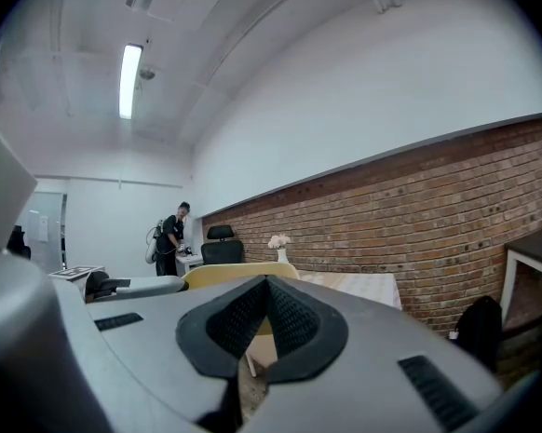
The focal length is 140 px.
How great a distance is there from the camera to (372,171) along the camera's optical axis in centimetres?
81.5

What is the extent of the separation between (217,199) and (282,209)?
3.709ft

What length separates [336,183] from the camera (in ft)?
3.264

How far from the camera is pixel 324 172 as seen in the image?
932mm

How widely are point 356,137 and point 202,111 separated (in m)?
2.543

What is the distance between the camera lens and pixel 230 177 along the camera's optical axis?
5.685 ft

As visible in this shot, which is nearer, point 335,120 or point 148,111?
point 335,120

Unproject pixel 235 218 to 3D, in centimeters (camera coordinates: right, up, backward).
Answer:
(-50.1, -2.9, -192.9)

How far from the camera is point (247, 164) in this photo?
4.874ft

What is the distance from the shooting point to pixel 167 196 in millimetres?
2504

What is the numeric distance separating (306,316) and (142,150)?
3735mm

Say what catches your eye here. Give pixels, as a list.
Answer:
- yellow chair (220, 272)

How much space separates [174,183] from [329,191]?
3036 mm

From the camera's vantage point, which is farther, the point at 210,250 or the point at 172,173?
the point at 172,173

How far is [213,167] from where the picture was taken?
2.087 m

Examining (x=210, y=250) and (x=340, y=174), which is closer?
(x=340, y=174)

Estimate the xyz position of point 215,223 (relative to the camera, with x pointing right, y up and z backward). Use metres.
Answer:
(-0.971, -0.140, -2.367)

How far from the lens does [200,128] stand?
2372 millimetres
